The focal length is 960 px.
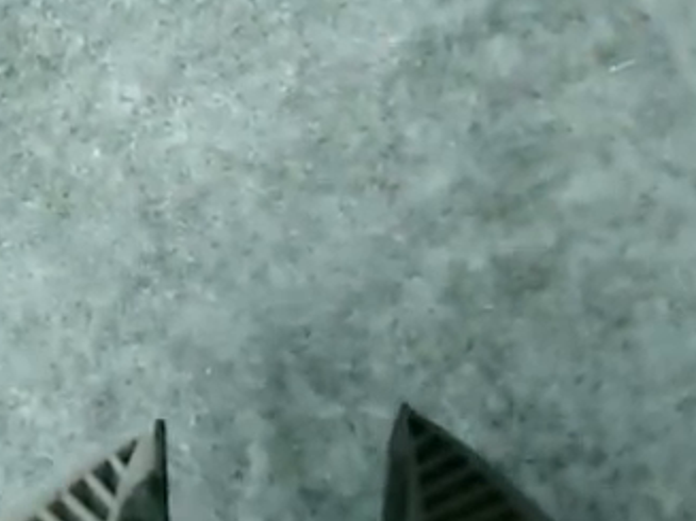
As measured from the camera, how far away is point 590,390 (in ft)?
0.468

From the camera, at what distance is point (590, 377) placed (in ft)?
0.469

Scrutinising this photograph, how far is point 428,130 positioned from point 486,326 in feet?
0.109

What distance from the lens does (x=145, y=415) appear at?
0.508 ft

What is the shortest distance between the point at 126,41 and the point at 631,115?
0.286ft

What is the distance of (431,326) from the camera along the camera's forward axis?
14.9cm

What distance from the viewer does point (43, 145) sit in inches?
6.71

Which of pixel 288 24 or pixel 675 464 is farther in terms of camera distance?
pixel 288 24

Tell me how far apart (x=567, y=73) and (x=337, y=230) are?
43mm

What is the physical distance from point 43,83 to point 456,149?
77mm

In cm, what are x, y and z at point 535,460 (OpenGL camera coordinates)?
(2.7, -2.9, -14.2)

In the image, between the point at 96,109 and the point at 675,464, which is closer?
the point at 675,464

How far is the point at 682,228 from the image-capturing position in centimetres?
14.6

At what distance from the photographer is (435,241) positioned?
0.152 metres

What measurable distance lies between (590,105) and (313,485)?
0.073m

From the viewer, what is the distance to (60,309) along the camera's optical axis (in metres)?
0.162

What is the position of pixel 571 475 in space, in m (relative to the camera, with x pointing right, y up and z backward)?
(0.032, -0.031, -0.140)

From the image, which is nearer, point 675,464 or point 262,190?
point 675,464

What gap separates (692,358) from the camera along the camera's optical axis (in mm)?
141

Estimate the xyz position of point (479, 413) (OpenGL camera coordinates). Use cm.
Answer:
(2.0, -2.3, -14.5)

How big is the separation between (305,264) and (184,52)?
0.046 m
